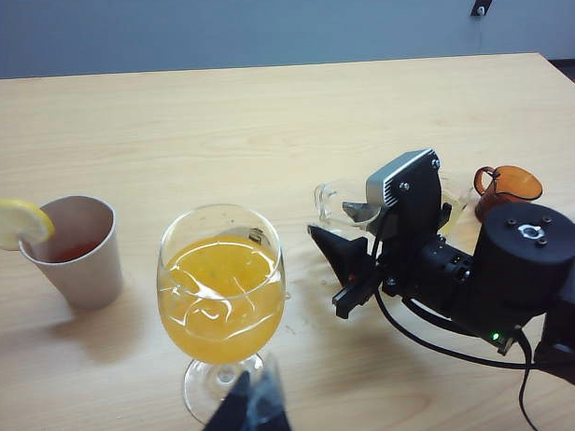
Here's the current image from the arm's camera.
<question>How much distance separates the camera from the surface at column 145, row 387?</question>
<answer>~36.9 centimeters</answer>
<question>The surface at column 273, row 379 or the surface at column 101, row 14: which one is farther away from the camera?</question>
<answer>the surface at column 101, row 14</answer>
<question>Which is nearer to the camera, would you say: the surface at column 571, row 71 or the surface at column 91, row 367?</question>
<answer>the surface at column 91, row 367</answer>
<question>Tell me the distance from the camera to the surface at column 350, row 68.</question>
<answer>~76.3 centimeters</answer>
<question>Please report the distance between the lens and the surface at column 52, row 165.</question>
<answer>~53.3 centimeters</answer>
